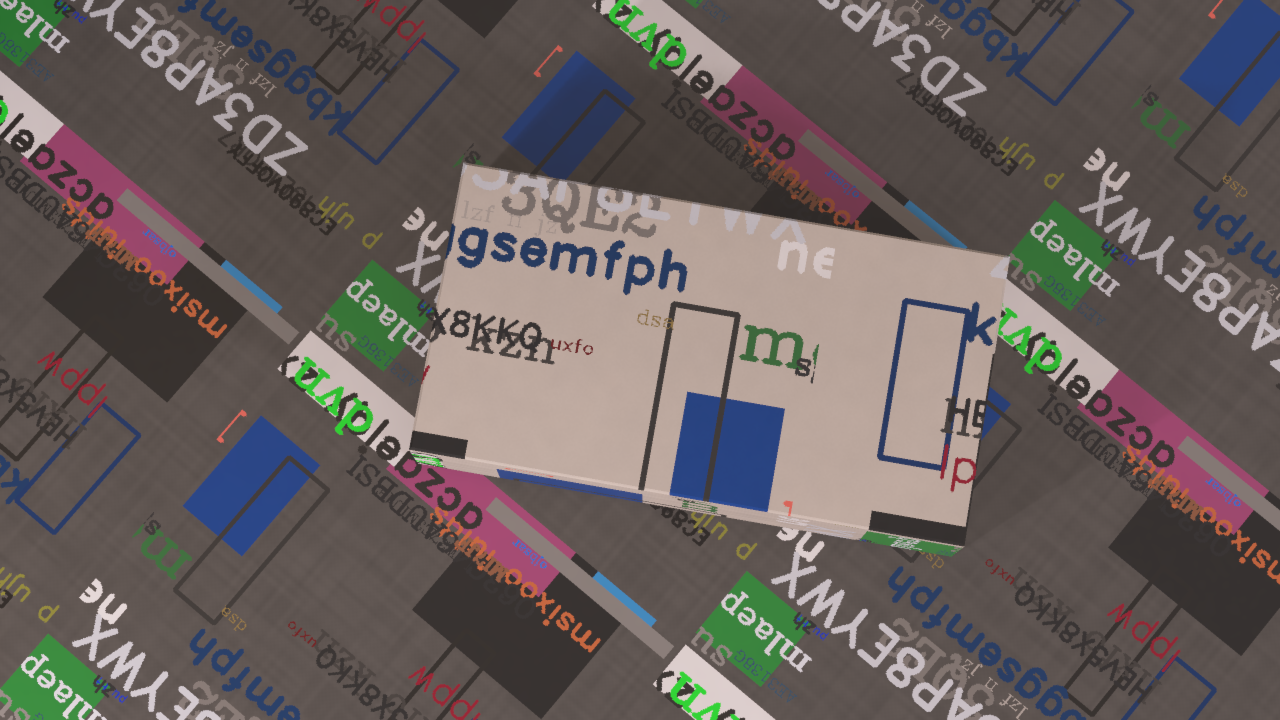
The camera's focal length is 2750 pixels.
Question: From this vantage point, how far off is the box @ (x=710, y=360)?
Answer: 84.5 cm

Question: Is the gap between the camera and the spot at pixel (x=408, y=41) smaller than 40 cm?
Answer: no

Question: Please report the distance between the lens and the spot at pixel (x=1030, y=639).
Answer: 86.9 cm

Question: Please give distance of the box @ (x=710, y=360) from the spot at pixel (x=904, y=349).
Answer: 6.0 cm

